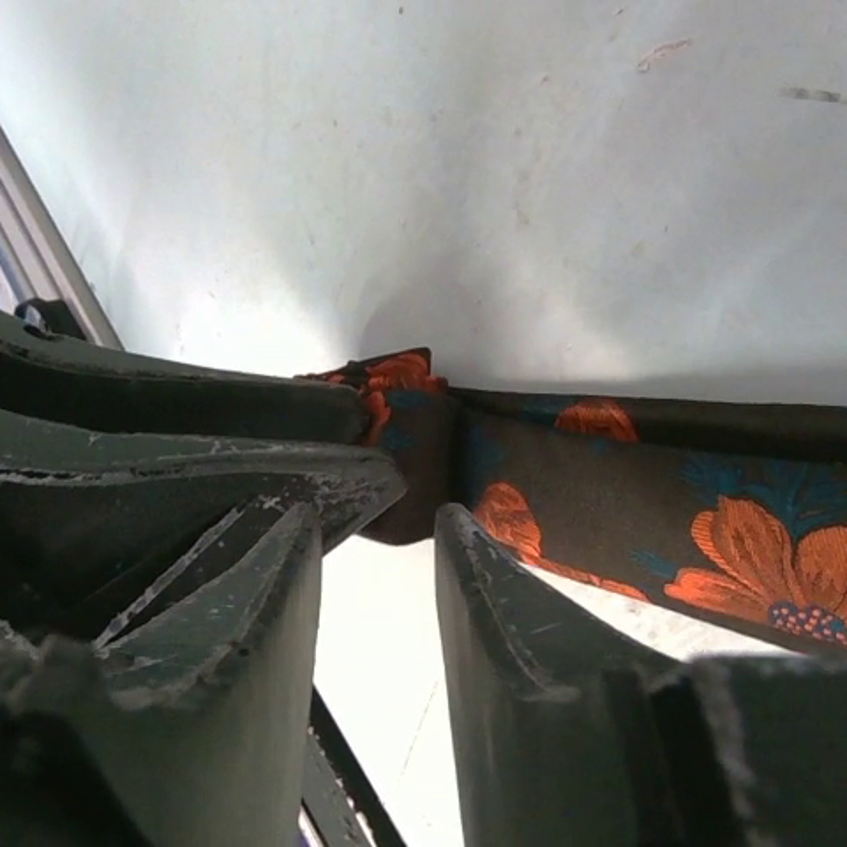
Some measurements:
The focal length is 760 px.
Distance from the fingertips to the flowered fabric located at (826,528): 7.9 centimetres.
